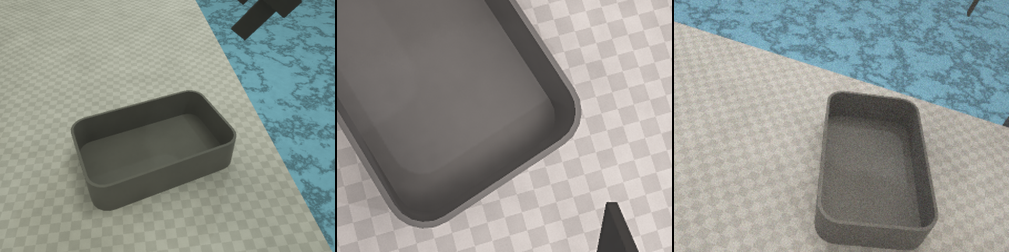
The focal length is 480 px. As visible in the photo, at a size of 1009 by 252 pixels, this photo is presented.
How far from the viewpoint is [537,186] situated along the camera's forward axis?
391 mm

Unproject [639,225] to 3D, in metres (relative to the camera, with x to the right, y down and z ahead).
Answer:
(0.105, 0.078, 0.402)

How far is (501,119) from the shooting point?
0.386 meters

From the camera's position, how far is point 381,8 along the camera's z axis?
37.6 centimetres

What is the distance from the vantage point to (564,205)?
39.3cm

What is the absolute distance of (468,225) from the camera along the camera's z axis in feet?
1.247

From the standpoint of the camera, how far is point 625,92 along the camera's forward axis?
0.407 m

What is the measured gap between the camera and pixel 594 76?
1.326 ft

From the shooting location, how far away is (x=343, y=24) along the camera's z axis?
37.0 centimetres

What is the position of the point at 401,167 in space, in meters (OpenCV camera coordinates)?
(-0.080, 0.032, 0.371)

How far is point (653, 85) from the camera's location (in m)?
0.412
